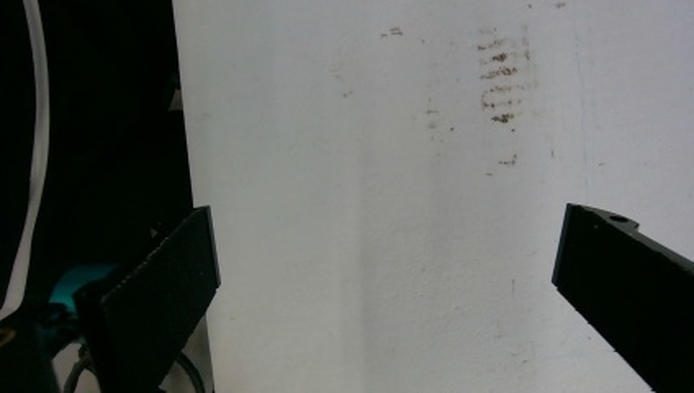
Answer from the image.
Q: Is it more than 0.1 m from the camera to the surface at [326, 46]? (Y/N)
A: Y
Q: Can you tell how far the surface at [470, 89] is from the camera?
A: 0.266 m
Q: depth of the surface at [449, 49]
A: 0.265 m
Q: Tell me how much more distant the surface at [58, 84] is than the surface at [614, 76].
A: 0.045 m
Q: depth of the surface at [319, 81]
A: 0.264 m
